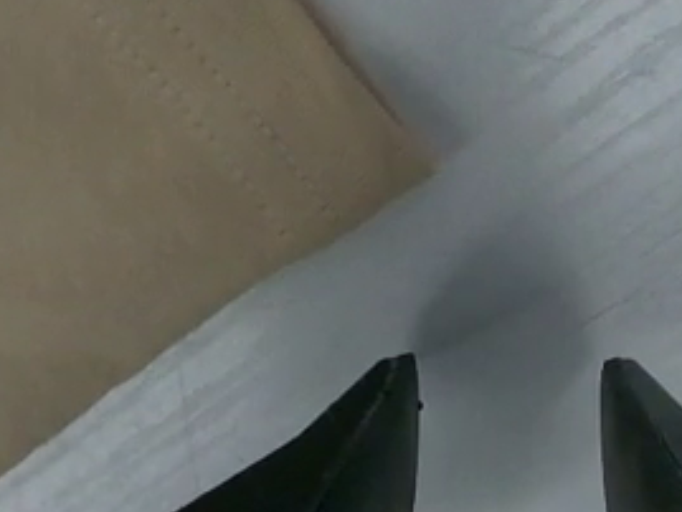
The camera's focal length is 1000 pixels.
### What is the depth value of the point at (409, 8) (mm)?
137 millimeters

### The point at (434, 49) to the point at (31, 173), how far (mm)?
58 millimeters

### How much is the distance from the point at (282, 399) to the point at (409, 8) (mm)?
63 millimeters

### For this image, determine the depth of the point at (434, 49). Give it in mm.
139 millimeters

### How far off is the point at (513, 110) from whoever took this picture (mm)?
141 millimeters

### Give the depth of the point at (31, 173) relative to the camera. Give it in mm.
146 millimeters

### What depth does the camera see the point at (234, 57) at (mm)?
139 millimeters

